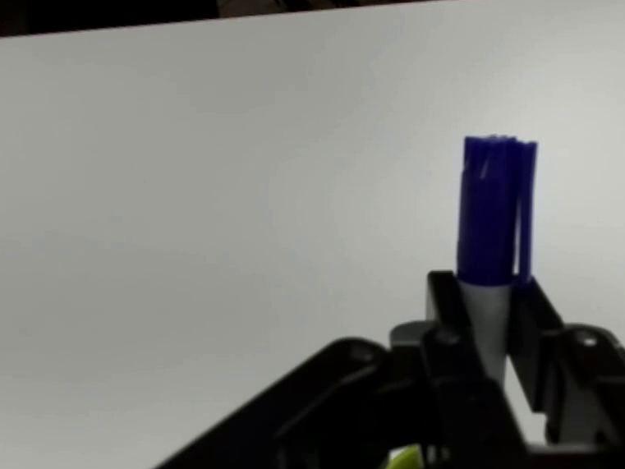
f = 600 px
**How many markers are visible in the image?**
There is one marker visible.

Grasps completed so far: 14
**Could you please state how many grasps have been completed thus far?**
A total of 14 grasps have been completed.

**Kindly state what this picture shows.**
The picture shows a black gripper grasping a white marker with a dark blue cap above a plain, pale surface.

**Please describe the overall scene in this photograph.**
A black gripper extends from the bottom of the view and holds a marker with a dark blue cap and a white body. Behind it is a plain, pale surface that fills most of the frame. A dark area is visible along the top edge, and a small yellow-green patch appears at the bottom.

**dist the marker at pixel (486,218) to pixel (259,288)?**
8.9 inches.

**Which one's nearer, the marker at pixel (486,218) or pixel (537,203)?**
The marker at pixel (486,218).

